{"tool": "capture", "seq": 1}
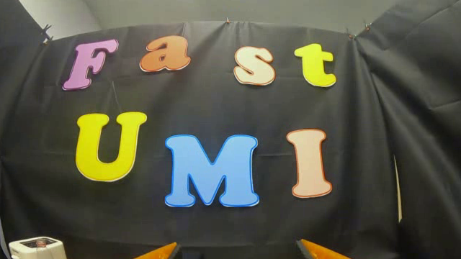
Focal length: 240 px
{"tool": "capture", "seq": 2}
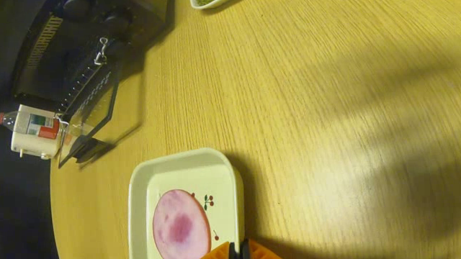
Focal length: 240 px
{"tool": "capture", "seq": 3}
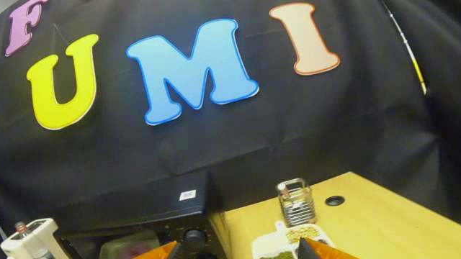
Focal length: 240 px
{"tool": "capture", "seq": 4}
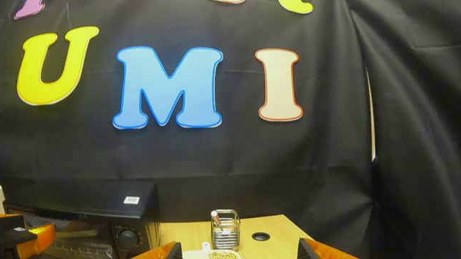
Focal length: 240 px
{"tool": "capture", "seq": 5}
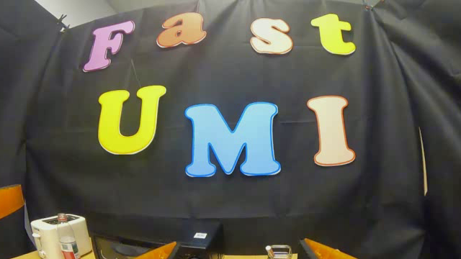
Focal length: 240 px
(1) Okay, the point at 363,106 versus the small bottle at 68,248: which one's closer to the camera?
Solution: The small bottle at 68,248.
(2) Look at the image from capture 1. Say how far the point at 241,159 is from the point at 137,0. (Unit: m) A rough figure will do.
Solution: About 2.23 m.
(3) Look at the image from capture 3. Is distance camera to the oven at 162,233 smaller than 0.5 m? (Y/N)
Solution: Y.
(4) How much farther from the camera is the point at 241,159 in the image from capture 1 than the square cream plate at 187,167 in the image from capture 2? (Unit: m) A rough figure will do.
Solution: 0.62 m.
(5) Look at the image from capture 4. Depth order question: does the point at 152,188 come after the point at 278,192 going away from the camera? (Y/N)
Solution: N.
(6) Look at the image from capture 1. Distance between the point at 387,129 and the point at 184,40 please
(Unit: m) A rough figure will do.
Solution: About 1.03 m.
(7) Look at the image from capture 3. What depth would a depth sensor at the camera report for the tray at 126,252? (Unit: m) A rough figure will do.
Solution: About 0.33 m.
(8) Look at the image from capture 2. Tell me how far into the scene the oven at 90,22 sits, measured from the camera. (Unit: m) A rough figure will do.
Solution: About 0.23 m.
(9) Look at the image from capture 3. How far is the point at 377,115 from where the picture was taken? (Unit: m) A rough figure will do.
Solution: About 0.65 m.
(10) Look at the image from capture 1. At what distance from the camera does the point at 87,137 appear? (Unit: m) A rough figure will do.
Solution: About 0.84 m.
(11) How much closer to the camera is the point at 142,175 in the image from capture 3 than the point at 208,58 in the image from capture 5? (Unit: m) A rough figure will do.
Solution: 0.28 m.
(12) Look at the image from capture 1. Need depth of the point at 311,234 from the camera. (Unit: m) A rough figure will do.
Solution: About 0.72 m.
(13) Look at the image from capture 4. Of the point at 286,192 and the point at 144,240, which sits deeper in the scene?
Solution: The point at 286,192.
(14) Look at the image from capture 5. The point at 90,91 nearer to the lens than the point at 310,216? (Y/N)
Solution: N.
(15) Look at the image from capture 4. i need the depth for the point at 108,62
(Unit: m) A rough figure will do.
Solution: About 0.63 m.
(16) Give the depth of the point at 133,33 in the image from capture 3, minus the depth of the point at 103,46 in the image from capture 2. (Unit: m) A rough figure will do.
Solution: 0.33 m.
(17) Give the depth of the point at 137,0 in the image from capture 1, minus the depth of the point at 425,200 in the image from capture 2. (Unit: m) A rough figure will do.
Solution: 1.81 m.
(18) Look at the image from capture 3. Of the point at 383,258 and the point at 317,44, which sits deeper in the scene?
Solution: The point at 317,44.
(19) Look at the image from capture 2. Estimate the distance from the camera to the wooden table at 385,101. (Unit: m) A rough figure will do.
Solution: About 0.12 m.
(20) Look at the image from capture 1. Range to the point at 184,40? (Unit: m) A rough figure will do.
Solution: About 1.03 m.
